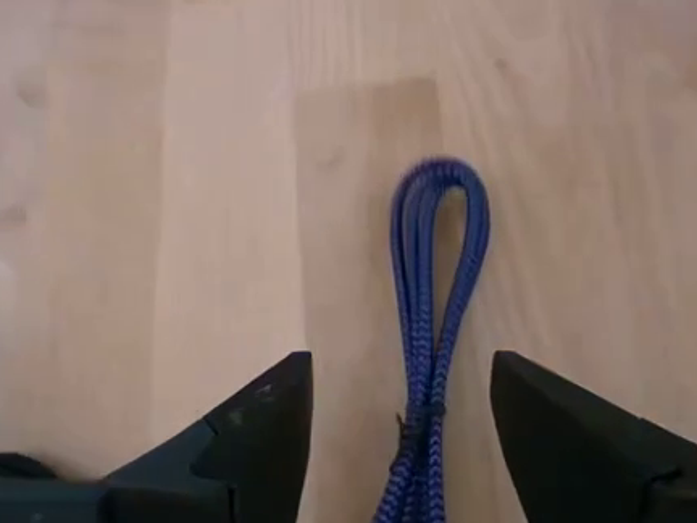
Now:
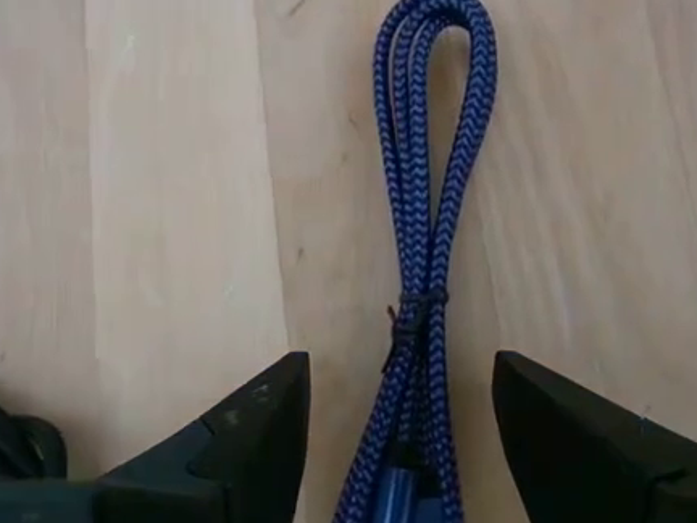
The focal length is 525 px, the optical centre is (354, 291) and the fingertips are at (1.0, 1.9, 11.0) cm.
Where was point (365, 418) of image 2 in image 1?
[373, 508]
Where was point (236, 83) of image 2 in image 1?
[279, 217]
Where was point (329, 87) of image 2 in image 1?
[354, 228]
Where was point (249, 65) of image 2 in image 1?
[290, 204]
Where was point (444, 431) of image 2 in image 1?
out of view
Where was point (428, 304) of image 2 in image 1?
[428, 415]
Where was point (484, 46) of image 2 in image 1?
[479, 209]
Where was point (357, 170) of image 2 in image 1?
[374, 299]
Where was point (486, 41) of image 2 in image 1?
[481, 202]
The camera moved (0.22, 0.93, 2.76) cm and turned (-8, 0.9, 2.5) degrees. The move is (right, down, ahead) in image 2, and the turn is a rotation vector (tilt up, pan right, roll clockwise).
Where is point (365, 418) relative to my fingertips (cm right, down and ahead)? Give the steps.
In image 1: (373, 508)
Lens distortion: small
Corrected for the turn = (373, 508) rotated by (8, -0.9, -2.5) degrees = (372, 425)
Shift in x = 372 - 365 = 7 px, too small to triangulate
Depth by eye ≈ 11.5 cm
Right of the camera = (x - centre x) * depth / focal length = (365 - 354) * 11.5 / 525 = 0.2 cm
Down from the camera = (y - centre y) * depth / focal length = (418 - 291) * 11.5 / 525 = 2.8 cm
Offset = (right, down, depth) - fingertips = (0.2, 2.8, 11.5) - (1.0, 1.9, 11.0) = (-0.8, 0.9, 0.5) cm
Between the fingers? yes
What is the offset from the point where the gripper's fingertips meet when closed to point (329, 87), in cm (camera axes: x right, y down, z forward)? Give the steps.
In image 1: (354, 228)
Lens distortion: small
Corrected for the turn = (354, 228) rotated by (8, -0.9, -2.5) degrees = (341, 152)
Shift in y = 152 - 87 = 65 px
Pixels from centre = 152 - 291 = -139 px
Depth = (focal length * move down - pixels from centre * move ahead) / shift = (525 * 0.93 - (-139) * 2.76) / 65 = (488.25 - (-383.64)) / 65 = 871.89 / 65 = 13.4 cm
Right of the camera = (x - centre x) * depth / focal length = (329 - 354) * 13.4 / 525 = -0.6 cm
Down from the camera = (y - centre y) * depth / focal length = (87 - 291) * 13.4 / 525 = -5.2 cm
Offset = (right, down, depth) - fingertips = (-0.6, -5.2, 13.4) - (1.0, 1.9, 11.0) = (-1.6, -7.1, 2.4) cm
Between the fingers? no
